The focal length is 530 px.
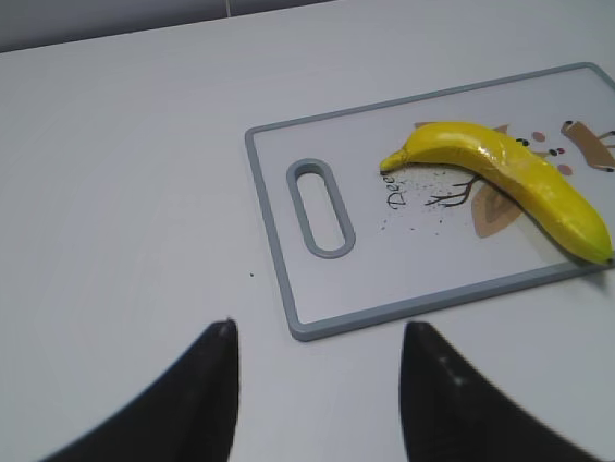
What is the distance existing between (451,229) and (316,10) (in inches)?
14.54

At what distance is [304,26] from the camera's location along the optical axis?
632mm

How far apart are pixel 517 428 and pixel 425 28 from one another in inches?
23.70

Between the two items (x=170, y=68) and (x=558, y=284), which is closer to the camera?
(x=558, y=284)

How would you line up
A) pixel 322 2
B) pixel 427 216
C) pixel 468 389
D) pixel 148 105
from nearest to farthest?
1. pixel 468 389
2. pixel 427 216
3. pixel 148 105
4. pixel 322 2

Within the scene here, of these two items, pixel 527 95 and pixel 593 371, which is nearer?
pixel 593 371

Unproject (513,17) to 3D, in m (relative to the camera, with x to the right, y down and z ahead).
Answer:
(0.235, -0.244, 0.610)

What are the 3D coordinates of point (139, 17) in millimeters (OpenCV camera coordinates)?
(-211, -268, 672)

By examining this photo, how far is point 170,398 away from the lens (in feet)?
0.28

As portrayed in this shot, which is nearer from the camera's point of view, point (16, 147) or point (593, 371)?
point (593, 371)

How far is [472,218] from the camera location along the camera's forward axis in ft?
1.41

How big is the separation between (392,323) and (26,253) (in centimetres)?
30.2

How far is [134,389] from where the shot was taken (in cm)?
36.3

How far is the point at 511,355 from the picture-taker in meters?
0.36

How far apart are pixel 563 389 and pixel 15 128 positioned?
21.46 inches

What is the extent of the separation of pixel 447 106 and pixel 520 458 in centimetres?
48.6

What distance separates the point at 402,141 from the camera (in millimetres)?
492

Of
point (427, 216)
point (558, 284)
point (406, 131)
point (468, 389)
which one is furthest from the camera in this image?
point (406, 131)

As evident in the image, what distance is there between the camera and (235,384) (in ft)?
0.38

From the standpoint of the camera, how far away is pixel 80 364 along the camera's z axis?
37.8 centimetres

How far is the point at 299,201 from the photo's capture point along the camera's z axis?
0.46 meters

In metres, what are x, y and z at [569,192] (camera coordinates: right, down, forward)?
(0.195, -0.029, 0.399)

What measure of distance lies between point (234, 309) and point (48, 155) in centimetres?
26.6
